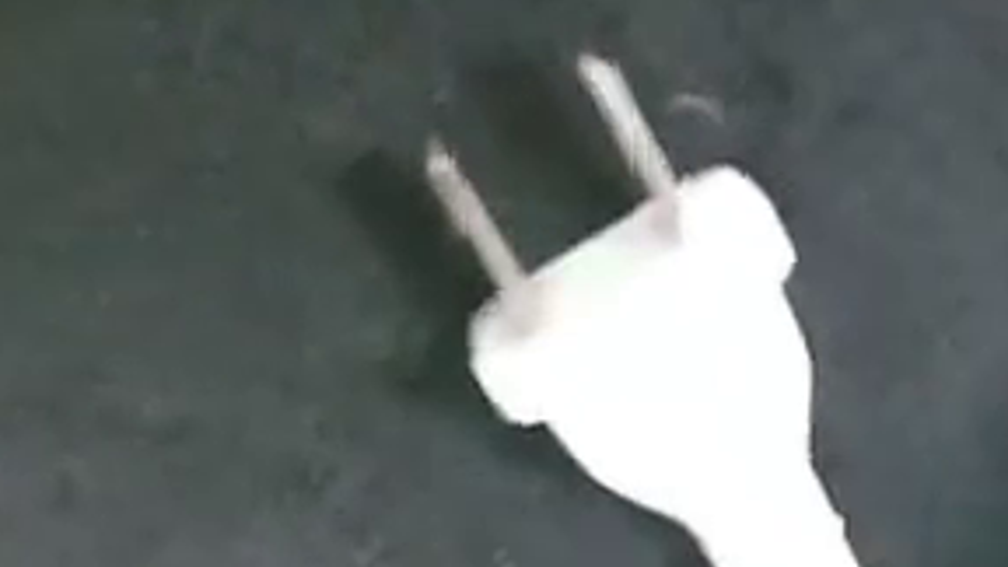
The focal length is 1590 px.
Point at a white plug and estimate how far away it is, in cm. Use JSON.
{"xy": [652, 341], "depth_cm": 11.9}
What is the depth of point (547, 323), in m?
0.119
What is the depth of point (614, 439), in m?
0.124
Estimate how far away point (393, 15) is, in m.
0.113
